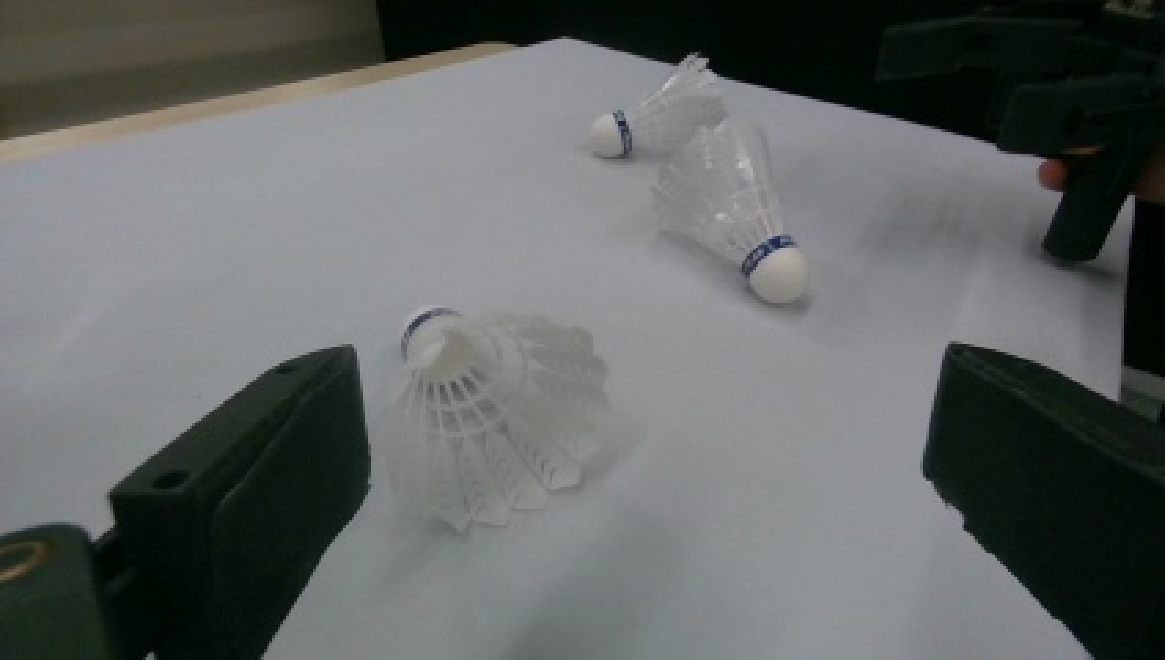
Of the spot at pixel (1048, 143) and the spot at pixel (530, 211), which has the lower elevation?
the spot at pixel (530, 211)
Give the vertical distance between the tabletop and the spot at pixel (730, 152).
5.0 cm
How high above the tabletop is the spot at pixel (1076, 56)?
9.6 cm
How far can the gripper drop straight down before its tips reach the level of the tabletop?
7.4 cm
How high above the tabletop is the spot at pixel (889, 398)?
0.0 cm
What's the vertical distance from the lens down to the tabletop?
14.9 cm
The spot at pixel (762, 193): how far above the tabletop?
3.9 cm
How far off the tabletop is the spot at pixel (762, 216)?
3.2 cm
